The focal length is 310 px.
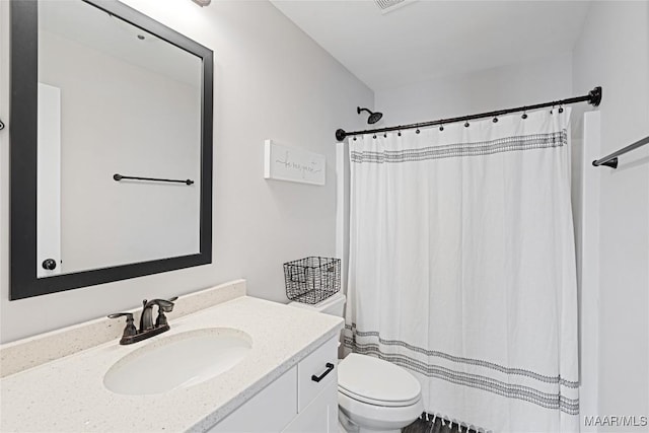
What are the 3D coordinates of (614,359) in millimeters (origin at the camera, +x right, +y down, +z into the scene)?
(1204, 595, 1308)

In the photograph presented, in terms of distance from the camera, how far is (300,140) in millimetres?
1903

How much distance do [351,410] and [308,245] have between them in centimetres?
92

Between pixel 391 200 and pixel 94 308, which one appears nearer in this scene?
pixel 94 308

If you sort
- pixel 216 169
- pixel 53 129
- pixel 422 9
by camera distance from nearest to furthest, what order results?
pixel 53 129 < pixel 216 169 < pixel 422 9

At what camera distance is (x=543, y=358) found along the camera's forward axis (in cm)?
168

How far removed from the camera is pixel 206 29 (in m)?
1.31

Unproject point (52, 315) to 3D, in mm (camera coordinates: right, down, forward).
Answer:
(-767, 280, 885)

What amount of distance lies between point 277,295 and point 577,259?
163 cm

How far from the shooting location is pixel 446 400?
1.96 m

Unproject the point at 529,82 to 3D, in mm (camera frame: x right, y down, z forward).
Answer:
(1459, -951, 2234)

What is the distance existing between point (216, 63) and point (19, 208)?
897 millimetres

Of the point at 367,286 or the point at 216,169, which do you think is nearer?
the point at 216,169

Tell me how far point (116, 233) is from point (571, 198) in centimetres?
212

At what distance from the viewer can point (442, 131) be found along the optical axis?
195 cm

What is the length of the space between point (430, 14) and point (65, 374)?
84.2 inches

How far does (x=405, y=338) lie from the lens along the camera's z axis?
2.08m

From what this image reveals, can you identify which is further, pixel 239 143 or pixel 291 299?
pixel 291 299

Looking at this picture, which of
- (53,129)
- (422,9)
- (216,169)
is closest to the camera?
(53,129)

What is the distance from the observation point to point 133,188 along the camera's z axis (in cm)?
109

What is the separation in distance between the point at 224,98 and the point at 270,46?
1.58 feet

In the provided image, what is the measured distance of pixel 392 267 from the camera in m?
2.13

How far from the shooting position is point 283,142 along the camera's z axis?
1753mm
